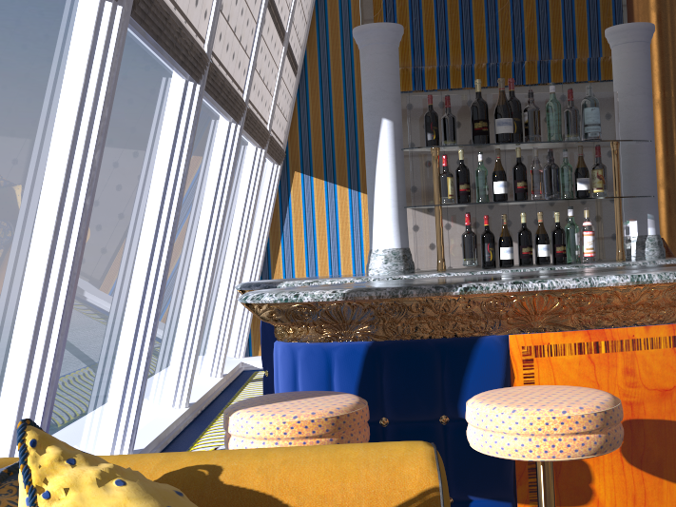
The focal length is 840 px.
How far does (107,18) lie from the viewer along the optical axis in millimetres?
3185

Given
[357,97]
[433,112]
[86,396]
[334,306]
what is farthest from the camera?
[86,396]

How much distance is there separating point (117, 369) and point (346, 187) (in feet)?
11.0

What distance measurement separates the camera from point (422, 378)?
8.35ft

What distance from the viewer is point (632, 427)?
8.49ft

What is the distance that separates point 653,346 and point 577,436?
2.53 ft

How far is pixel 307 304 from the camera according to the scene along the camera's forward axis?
2551mm

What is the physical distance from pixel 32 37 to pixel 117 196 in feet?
15.7

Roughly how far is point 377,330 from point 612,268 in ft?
3.33

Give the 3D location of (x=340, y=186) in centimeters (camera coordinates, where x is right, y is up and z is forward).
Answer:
(3, 73, 920)

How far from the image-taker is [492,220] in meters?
3.93

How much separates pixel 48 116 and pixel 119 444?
1988cm

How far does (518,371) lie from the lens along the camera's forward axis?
256cm

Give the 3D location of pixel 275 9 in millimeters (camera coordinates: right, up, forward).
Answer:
(-510, 1975, 6859)

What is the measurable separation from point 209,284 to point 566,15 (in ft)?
17.0

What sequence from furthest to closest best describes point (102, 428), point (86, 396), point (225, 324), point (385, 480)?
1. point (86, 396)
2. point (225, 324)
3. point (102, 428)
4. point (385, 480)

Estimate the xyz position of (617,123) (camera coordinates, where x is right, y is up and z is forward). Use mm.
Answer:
(1344, 626, 4037)

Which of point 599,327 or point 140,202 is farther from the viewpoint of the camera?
point 140,202

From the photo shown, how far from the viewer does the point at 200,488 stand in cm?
136

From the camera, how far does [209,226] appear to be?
620 centimetres

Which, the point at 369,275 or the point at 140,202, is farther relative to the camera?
the point at 140,202

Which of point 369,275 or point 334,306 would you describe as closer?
point 334,306

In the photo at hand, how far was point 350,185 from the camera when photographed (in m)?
9.20
